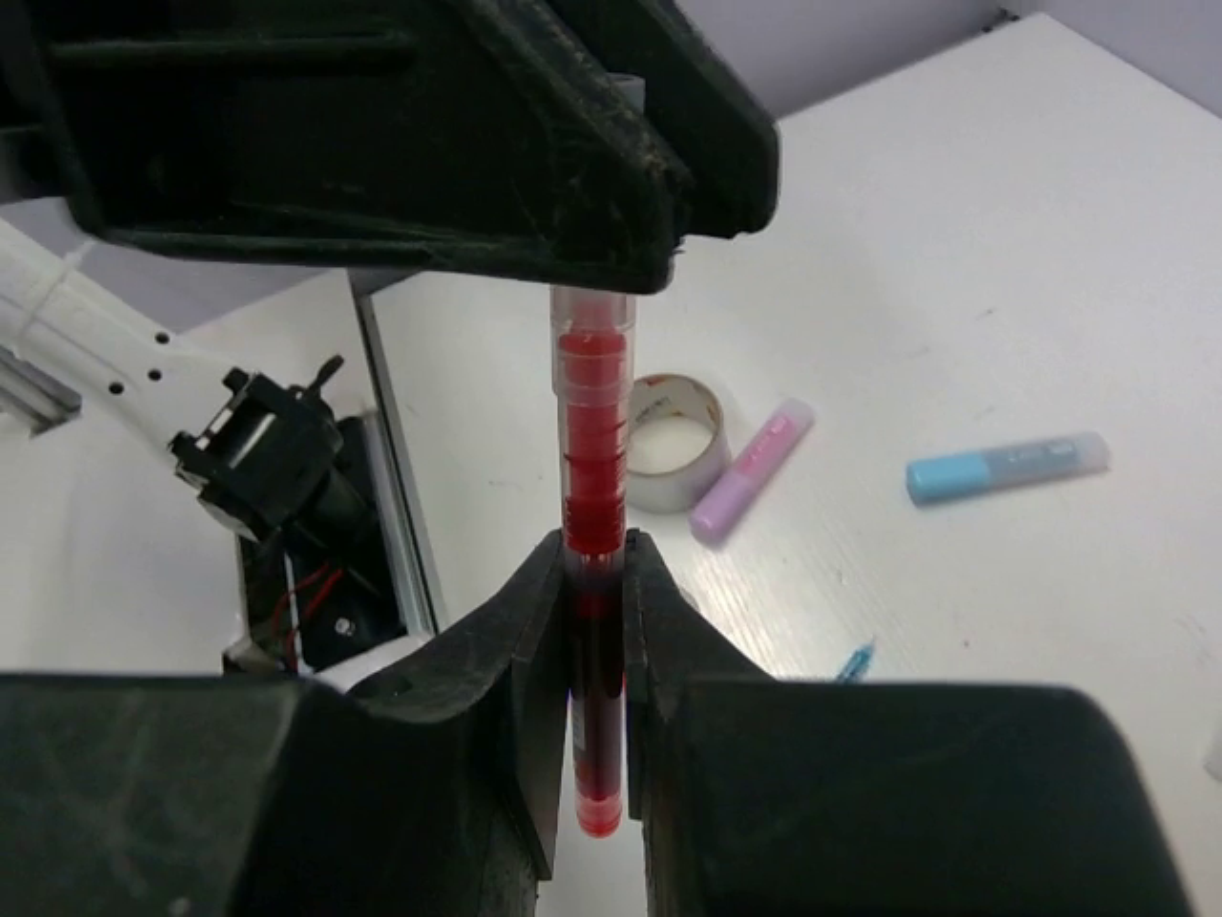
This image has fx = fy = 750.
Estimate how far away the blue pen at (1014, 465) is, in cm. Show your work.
Real span ≈ 12.4 cm
Opposite edges: (907, 484), (1108, 450)
Span in pixels = √((1108 - 907)² + (484 - 450)²) = 204 px
Depth = focal length × real span / span in pixels = 750 × 12.4 / 204 = 45.6 cm
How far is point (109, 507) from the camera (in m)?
0.61
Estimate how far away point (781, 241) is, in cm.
61.8
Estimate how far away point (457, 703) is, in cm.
6.7
